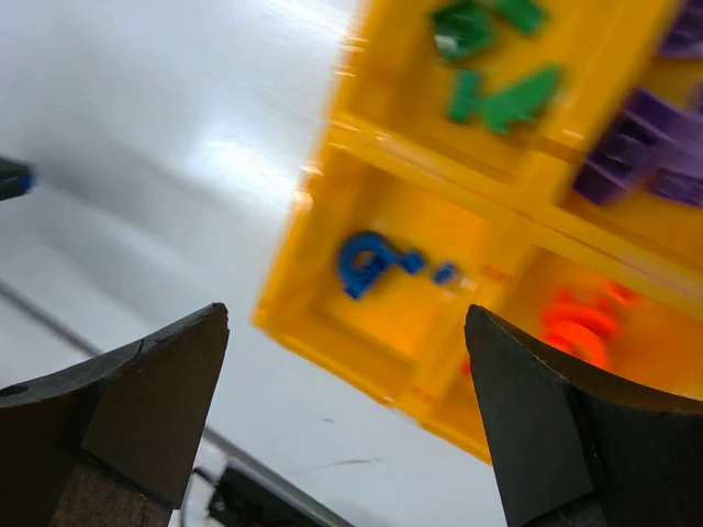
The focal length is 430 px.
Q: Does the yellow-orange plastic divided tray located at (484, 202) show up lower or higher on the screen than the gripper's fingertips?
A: Higher.
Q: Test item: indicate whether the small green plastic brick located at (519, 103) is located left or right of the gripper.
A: Right.
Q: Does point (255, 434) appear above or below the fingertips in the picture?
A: Below.
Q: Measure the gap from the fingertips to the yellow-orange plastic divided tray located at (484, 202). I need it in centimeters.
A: About 11.3cm.
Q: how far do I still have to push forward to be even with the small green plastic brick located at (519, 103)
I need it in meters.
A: About 0.146m.
